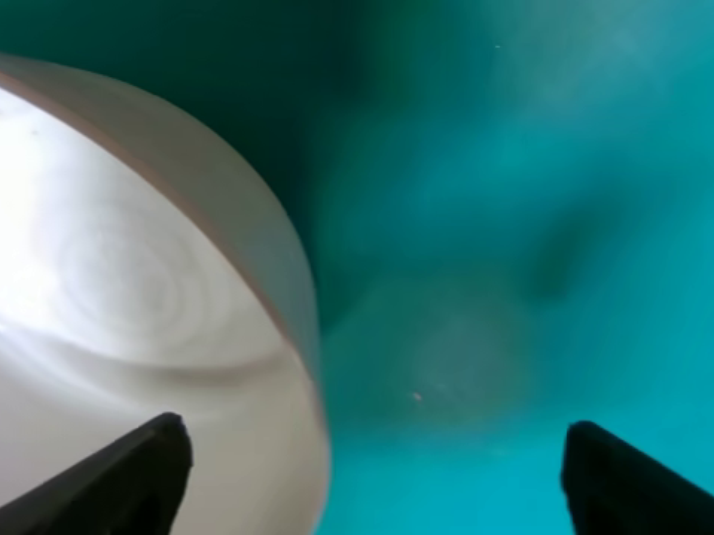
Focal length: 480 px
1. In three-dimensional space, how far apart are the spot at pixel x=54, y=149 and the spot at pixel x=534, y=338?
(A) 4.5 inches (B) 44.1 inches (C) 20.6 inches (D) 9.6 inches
(A)
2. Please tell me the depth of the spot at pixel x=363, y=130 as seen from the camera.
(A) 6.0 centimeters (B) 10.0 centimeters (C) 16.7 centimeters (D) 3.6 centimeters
(B)
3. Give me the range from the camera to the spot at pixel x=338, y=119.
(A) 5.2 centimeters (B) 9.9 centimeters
(B)
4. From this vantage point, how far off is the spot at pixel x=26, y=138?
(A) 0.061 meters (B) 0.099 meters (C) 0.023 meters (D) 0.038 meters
(B)
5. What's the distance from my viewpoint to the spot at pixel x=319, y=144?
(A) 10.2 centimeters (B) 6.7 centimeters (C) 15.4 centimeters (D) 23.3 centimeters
(A)
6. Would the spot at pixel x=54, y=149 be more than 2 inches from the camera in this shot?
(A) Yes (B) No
(A)
